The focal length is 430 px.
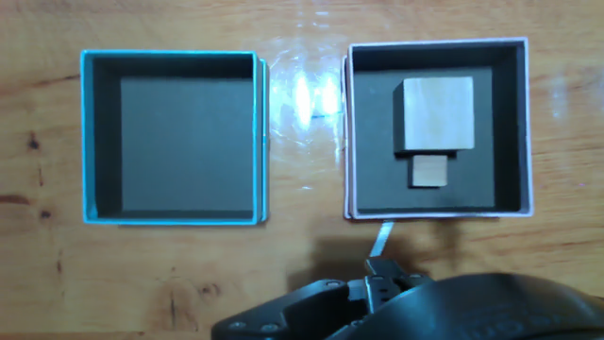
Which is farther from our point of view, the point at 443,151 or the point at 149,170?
the point at 149,170

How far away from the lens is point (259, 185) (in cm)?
37.9

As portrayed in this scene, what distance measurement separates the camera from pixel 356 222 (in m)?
0.43

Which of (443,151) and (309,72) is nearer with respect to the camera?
(443,151)

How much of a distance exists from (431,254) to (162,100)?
0.31m

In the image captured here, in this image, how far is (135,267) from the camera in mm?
439

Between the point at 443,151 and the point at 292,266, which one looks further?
the point at 292,266

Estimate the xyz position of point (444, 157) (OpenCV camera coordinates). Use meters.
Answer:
(0.126, -0.013, 0.392)

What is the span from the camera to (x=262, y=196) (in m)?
0.40

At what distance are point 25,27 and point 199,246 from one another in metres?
0.28

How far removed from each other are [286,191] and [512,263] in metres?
0.24

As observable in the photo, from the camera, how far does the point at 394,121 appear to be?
413mm

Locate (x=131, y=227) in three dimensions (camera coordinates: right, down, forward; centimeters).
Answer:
(-18.0, 5.7, 43.8)

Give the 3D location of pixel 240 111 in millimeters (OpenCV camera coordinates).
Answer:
(-68, -60, 428)

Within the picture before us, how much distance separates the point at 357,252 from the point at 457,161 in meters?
0.14

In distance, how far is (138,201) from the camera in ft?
1.42

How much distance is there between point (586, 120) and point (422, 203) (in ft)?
0.61

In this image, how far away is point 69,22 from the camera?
432 millimetres

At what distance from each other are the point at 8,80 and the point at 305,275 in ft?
1.19

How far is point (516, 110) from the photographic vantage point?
36.9 cm

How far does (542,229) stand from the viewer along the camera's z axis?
0.43 m
